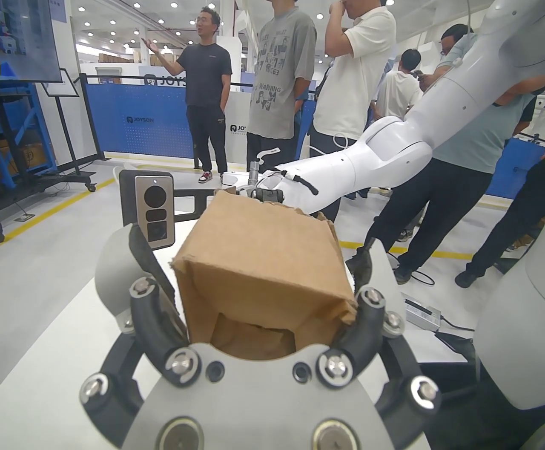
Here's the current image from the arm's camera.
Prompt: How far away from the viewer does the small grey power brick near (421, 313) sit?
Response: 43.3 inches.

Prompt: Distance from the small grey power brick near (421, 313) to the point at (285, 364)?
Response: 56.8 inches.

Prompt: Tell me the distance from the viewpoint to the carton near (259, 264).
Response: 3.3 inches.

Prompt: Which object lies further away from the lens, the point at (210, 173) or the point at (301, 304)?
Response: The point at (210, 173).

